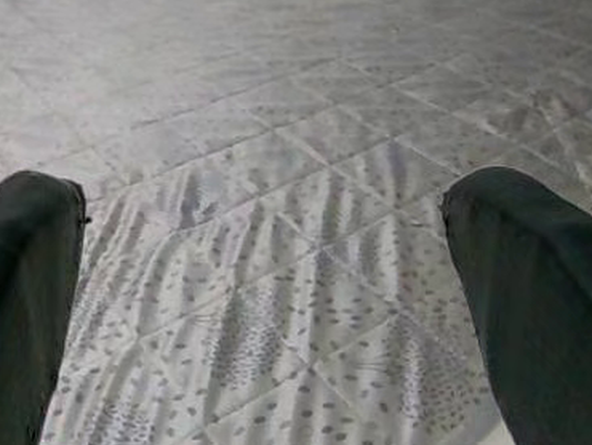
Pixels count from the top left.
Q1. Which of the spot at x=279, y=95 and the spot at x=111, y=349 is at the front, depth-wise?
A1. Should be the spot at x=111, y=349.

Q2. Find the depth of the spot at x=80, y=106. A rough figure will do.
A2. I'd say 774 mm.

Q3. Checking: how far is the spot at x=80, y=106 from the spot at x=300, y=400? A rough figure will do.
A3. About 480 mm, straight-line.

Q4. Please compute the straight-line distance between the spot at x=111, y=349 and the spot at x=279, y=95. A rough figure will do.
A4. About 404 mm.

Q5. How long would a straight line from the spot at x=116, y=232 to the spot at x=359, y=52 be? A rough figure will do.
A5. approx 441 mm

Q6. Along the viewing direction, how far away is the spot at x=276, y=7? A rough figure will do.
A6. Roughly 986 mm.

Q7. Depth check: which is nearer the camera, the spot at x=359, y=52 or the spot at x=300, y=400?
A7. the spot at x=300, y=400

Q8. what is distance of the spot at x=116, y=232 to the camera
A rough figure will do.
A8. It's 609 mm away.

